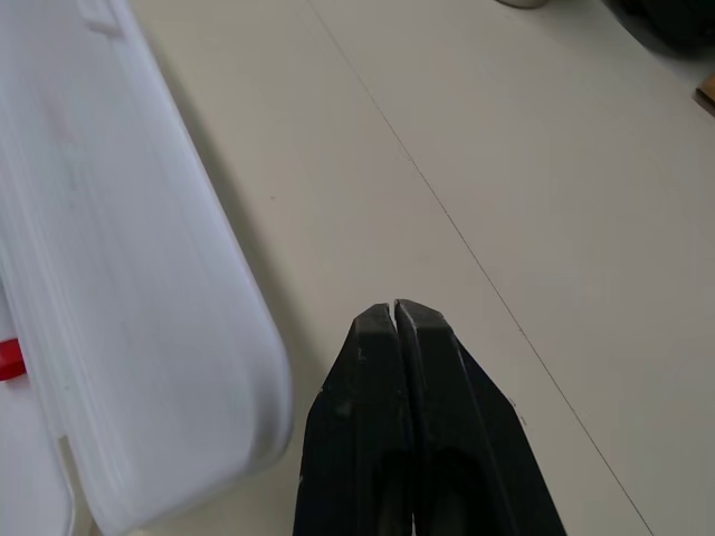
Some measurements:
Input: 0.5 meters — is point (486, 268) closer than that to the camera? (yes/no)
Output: Yes
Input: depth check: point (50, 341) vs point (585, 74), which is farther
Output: point (585, 74)
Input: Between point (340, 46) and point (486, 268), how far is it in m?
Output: 0.153
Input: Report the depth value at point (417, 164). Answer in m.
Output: 0.231
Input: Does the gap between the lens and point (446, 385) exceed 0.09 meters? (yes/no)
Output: No
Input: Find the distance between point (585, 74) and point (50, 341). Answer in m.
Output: 0.346
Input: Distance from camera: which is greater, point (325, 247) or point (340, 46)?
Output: point (340, 46)
